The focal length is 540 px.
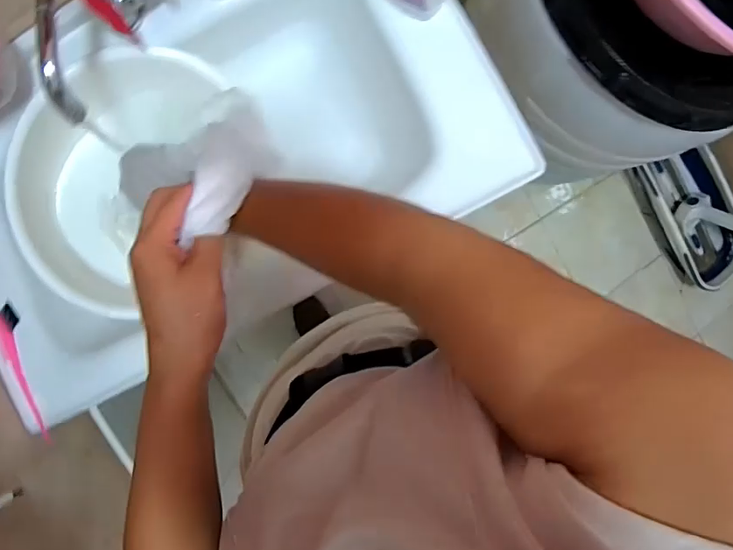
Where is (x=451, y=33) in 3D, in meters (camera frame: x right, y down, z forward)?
(0.104, -0.301, 0.620)

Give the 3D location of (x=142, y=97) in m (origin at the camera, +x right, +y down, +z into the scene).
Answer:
(-0.305, -0.222, 0.646)

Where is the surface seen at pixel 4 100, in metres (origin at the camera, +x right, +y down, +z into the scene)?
(-0.466, -0.190, 0.542)

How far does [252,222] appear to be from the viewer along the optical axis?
16.21 inches

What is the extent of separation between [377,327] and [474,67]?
0.36 meters

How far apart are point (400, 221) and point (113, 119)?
533 millimetres

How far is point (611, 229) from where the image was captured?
155.3cm

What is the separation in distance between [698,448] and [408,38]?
1.958 feet

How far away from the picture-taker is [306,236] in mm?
381

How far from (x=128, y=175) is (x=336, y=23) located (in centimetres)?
37.0

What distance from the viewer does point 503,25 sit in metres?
0.81

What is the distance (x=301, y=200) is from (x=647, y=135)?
2.148ft

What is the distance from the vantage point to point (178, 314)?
1.058 ft

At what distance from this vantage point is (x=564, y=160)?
866 millimetres

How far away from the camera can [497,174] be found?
647mm

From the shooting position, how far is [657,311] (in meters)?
1.35

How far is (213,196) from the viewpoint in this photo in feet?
1.14

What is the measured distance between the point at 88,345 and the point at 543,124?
2.506 feet
